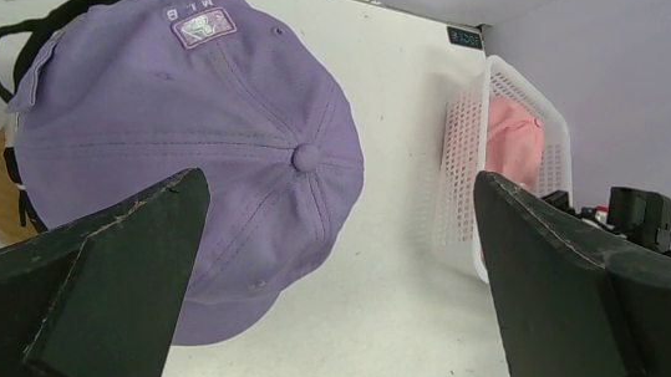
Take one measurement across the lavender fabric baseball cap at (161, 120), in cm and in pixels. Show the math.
True size ≈ 17.9 cm
Edge pixels: (66, 26), (311, 270)
Size in pixels = √((311 - 66)² + (270 - 26)²) = 346 px
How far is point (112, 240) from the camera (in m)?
0.093
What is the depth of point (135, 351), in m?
0.103
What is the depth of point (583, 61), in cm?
87.7
